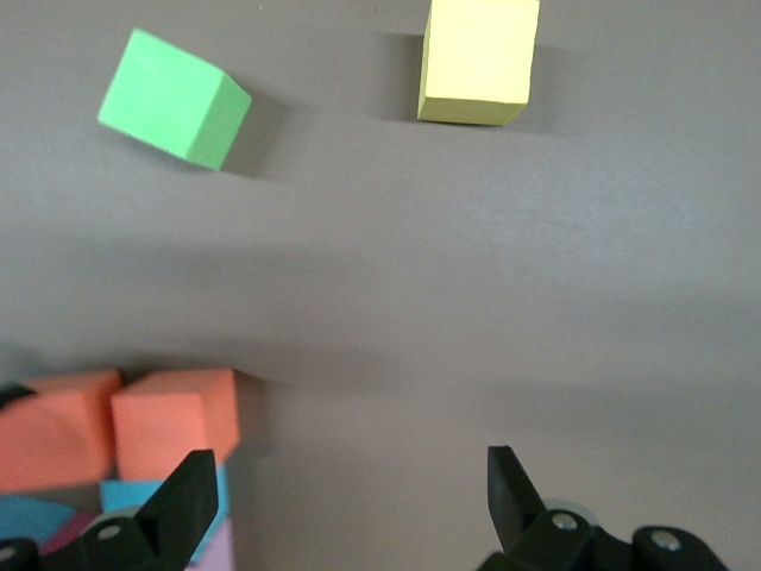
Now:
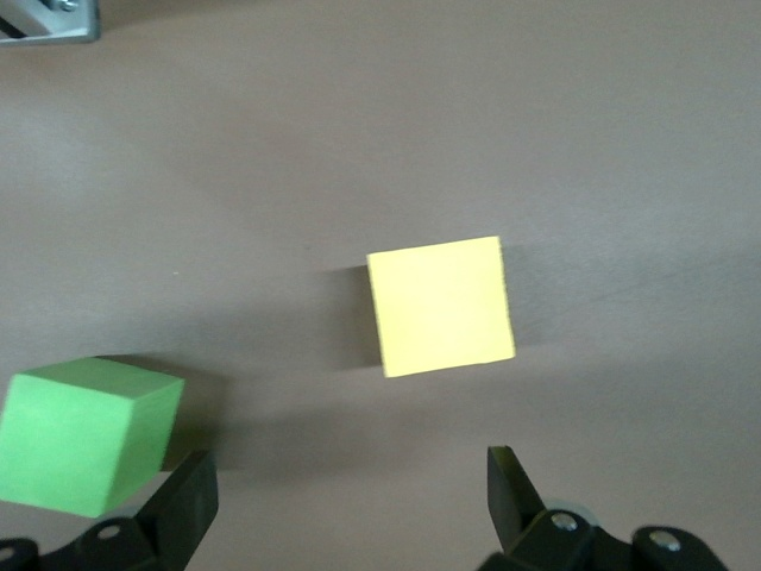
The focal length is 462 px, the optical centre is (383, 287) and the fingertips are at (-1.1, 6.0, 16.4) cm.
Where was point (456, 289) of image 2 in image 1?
[496, 37]
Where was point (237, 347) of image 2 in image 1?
[300, 83]
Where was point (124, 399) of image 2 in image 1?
[215, 70]
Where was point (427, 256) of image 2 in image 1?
[480, 6]
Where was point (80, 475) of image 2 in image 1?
[175, 121]
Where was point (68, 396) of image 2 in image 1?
[173, 57]
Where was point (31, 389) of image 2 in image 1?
[146, 44]
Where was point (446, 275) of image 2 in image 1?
[491, 24]
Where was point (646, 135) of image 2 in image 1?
out of view
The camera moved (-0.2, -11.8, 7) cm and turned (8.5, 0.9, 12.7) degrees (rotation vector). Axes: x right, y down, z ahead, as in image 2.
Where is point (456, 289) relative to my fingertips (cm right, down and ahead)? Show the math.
In image 1: (496, 37)
Lens distortion: small
Without the rotation = (496, 37) rotated by (-8.5, -0.9, -12.7) degrees = (435, 104)
Parallax in y = 104 - 289 = -185 px
Pixels from centre = 104 - 287 = -183 px
Depth = (focal length · move down - pixels from centre · move ahead) / parallax = (462 · (-11.8) - (-183) · 7) / (-185) = (-5451.6 - (-1281)) / (-185) = -4170.6 / (-185) = 22.5 cm
Right of the camera = (x - centre x) · depth / focal length = (456 - 383) · 22.5 / 462 = 3.6 cm
Down from the camera = (y - centre y) · depth / focal length = (289 - 287) · 22.5 / 462 = 0.1 cm
Offset = (right, down, depth) - fingertips = (3.6, 0.1, 22.5) - (-1.1, 6.0, 16.4) = (4.7, -5.9, 6.1) cm
If I closed now, would that point be between the fingertips? no
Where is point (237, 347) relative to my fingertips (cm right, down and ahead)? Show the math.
In image 1: (300, 83)
Lens distortion: small
Without the rotation = (300, 83) rotated by (-8.5, -0.9, -12.7) degrees = (263, 182)
Parallax in y = 182 - 347 = -165 px
Pixels from centre = 182 - 287 = -105 px
Depth = (focal length · move down - pixels from centre · move ahead) / parallax = (462 · (-11.8) - (-105) · 7) / (-165) = (-5451.6 - (-735)) / (-165) = -4716.6 / (-165) = 28.6 cm
Right of the camera = (x - centre x) · depth / focal length = (237 - 383) · 28.6 / 462 = -9.0 cm
Down from the camera = (y - centre y) · depth / focal length = (347 - 287) · 28.6 / 462 = 3.7 cm
Offset = (right, down, depth) - fingertips = (-9.0, 3.7, 28.6) - (-1.1, 6.0, 16.4) = (-7.9, -2.3, 12.2) cm
If I closed now, would that point be between the fingertips? no
